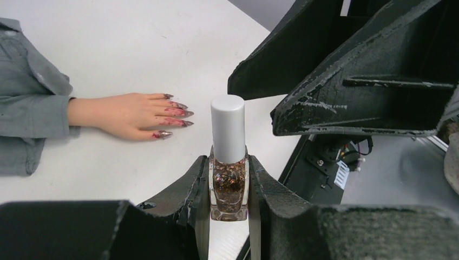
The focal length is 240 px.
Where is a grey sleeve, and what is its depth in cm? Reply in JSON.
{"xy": [30, 103], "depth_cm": 33.9}
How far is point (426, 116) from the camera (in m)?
0.112
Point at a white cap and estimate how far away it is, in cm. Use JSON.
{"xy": [227, 127], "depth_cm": 10.5}
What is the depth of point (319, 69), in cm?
9.9
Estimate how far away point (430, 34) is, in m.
0.106
